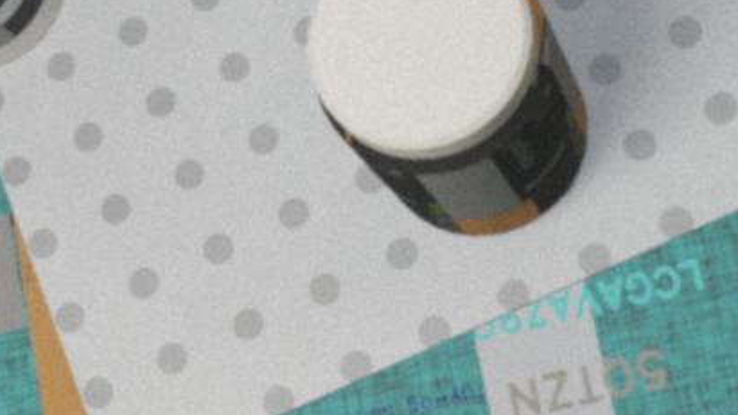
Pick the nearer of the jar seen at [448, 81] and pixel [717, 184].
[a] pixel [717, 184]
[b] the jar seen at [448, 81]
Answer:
[b] the jar seen at [448, 81]
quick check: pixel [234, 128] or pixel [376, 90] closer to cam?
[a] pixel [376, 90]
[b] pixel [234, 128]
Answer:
[a] pixel [376, 90]
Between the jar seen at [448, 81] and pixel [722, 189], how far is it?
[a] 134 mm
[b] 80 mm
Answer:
[a] 134 mm
